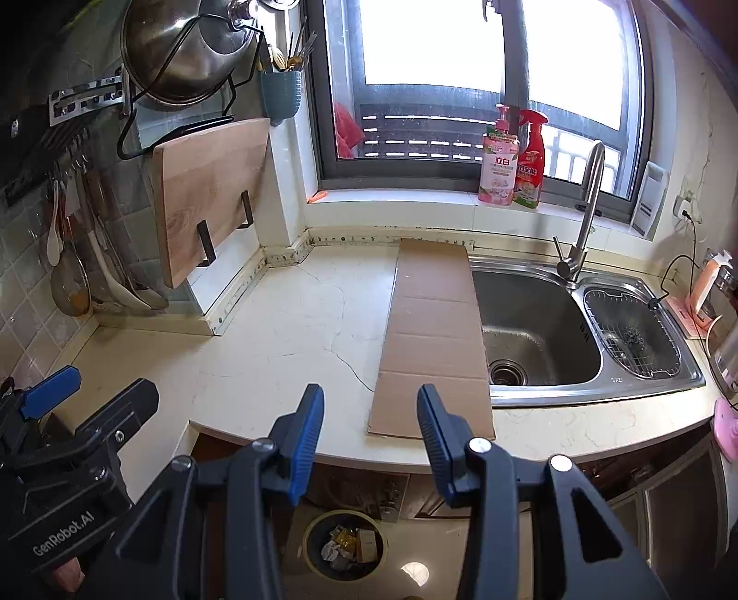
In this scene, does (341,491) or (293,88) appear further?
(341,491)

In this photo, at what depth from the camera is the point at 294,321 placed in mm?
518

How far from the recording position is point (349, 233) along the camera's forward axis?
2.379 ft

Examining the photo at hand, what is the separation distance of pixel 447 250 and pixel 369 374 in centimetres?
40.0

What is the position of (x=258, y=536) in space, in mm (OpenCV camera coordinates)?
(-26, 51, 47)

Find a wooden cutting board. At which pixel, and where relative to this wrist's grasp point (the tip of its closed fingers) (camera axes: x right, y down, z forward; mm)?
(207, 195), offset (-257, -229, 234)

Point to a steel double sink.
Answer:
[530,324]

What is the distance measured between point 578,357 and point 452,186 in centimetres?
55.7

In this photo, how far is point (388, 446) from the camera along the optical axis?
0.330m

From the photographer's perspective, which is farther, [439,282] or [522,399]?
[439,282]

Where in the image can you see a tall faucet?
[589, 207]

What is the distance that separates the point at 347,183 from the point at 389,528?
1.141 meters

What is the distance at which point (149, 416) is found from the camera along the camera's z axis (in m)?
0.099

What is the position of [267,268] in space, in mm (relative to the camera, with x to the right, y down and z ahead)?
(-257, -121, 670)

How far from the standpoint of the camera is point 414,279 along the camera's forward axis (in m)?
0.578

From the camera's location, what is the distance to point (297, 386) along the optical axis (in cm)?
40.6

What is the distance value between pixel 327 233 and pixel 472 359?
1.666 feet

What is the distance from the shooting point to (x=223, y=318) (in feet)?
1.726

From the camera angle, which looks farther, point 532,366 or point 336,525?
point 336,525

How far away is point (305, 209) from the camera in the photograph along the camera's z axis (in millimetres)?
702

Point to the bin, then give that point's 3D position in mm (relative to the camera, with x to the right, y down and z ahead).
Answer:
(346,549), at (-77, 751, 688)
